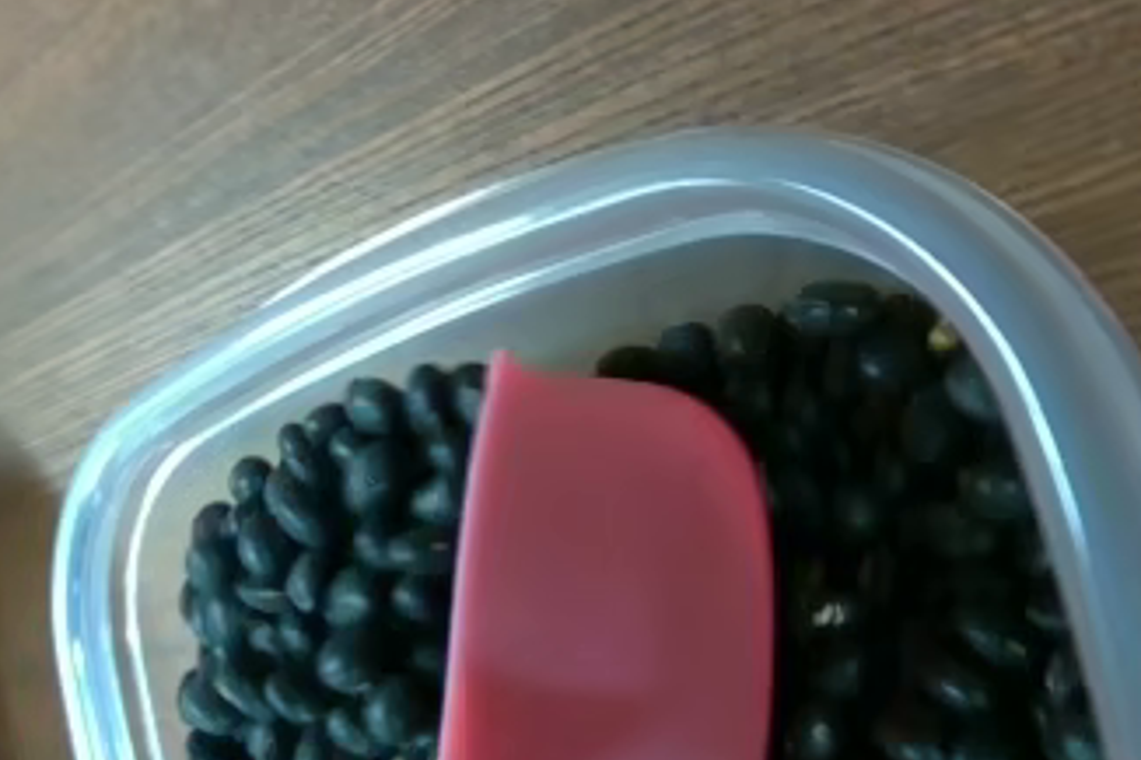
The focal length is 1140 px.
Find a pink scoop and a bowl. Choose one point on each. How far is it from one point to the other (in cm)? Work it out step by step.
Pink scoop: at (600, 754), depth ≈ 12.4 cm
Bowl: at (687, 225), depth ≈ 11.8 cm
Difference across the image ≈ 5.7 cm
Depth difference = 12.4 - 11.8 = 0.6 cm
Straight-line distance = √(difference across the image² + depth difference²) = √(5.7² + 0.6²) = 5.7 cm
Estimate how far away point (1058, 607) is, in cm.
12.7
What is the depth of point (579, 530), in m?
0.130
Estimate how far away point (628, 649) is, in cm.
12.7
